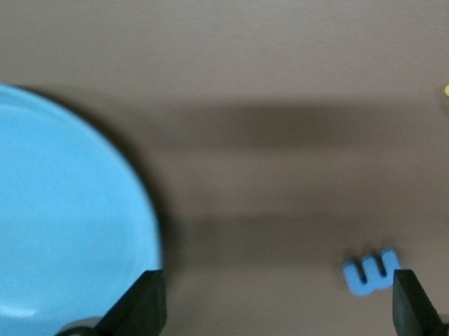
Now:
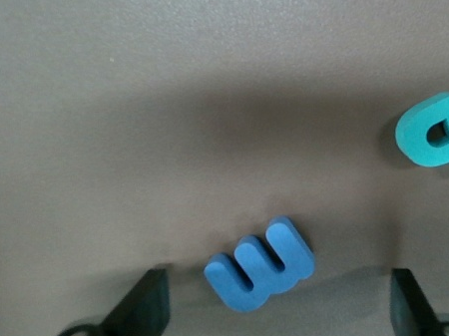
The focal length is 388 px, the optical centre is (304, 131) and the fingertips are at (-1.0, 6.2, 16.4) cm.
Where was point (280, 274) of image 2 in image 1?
[383, 278]
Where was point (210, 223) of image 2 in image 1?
[348, 243]
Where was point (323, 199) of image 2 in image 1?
[414, 243]
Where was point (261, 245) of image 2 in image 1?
[377, 261]
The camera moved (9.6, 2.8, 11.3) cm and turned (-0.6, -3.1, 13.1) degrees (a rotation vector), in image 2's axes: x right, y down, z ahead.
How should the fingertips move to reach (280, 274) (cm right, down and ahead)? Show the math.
Match in image 1: (383, 278)
Lens distortion: small
With the camera's turn undone = (383, 278) rotated by (0.6, 3.1, -13.1) degrees = (436, 251)
Parallax in x = 436 - 280 = 156 px
Pixels from centre = 436 - 304 = 132 px
Depth = (focal length · move right - pixels from centre · move ahead) / parallax = (388 · 9.6 - 132 · 11.3) / 156 = (3724.8 - 1491.6) / 156 = 2233.2 / 156 = 14.3 cm
Right of the camera = (x - centre x) · depth / focal length = (280 - 304) · 14.3 / 388 = -0.9 cm
Down from the camera = (y - centre y) · depth / focal length = (274 - 131) · 14.3 / 388 = 5.3 cm
Offset = (right, down, depth) - fingertips = (-0.9, 5.3, 14.3) - (-1.0, 6.2, 16.4) = (0.1, -0.9, -2.1) cm
Between the fingers? maybe
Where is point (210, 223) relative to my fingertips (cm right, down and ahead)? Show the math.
Match in image 1: (348, 243)
Lens distortion: small
With the camera's turn undone = (348, 243) rotated by (0.6, 3.1, -13.1) degrees = (393, 224)
Parallax in x = 393 - 210 = 183 px
Pixels from centre = 393 - 304 = 89 px
Depth = (focal length · move right - pixels from centre · move ahead) / parallax = (388 · 9.6 - 89 · 11.3) / 183 = (3724.8 - 1005.7) / 183 = 2719.1 / 183 = 14.9 cm
Right of the camera = (x - centre x) · depth / focal length = (210 - 304) · 14.9 / 388 = -3.6 cm
Down from the camera = (y - centre y) · depth / focal length = (223 - 131) · 14.9 / 388 = 3.5 cm
Offset = (right, down, depth) - fingertips = (-3.6, 3.5, 14.9) - (-1.0, 6.2, 16.4) = (-2.6, -2.7, -1.5) cm
Between the fingers? no
